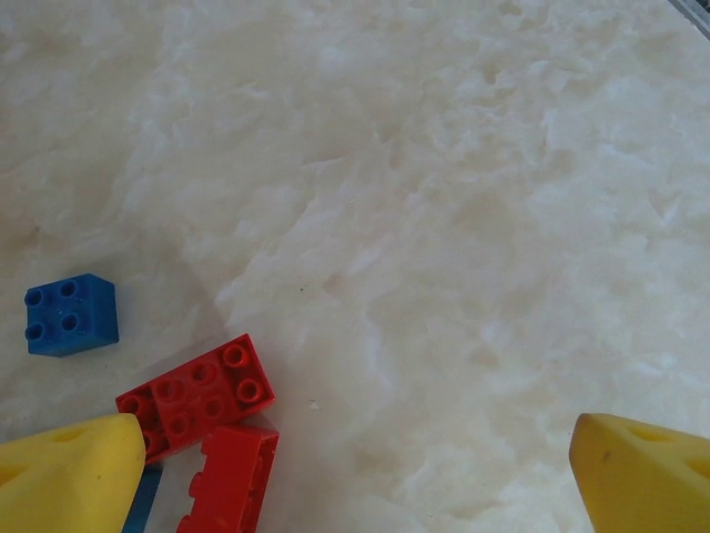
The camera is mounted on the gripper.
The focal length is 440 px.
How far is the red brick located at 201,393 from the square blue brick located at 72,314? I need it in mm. 71 mm.
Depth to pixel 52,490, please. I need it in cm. 6.7 cm.
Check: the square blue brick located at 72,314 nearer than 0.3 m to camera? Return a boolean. True
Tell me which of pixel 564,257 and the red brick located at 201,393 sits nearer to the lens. The red brick located at 201,393.
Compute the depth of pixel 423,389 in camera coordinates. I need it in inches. 7.8 in.
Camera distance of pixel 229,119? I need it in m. 0.248 m.
